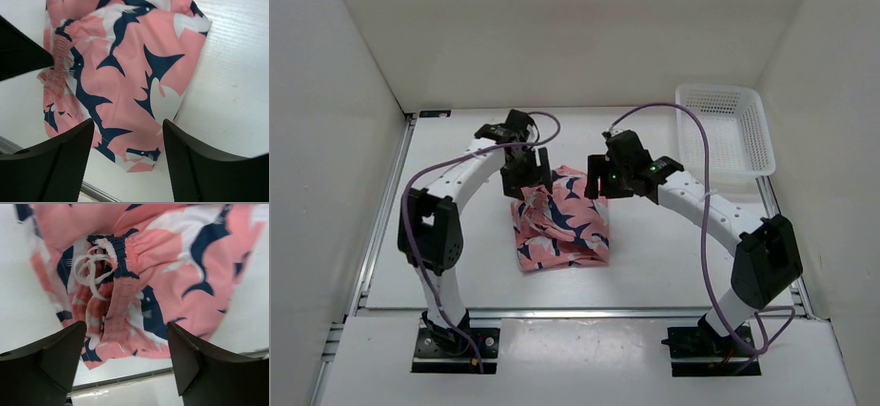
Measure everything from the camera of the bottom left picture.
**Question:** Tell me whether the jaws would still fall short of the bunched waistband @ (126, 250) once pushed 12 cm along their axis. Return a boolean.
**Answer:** false

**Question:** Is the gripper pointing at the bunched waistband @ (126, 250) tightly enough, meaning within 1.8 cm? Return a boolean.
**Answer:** false

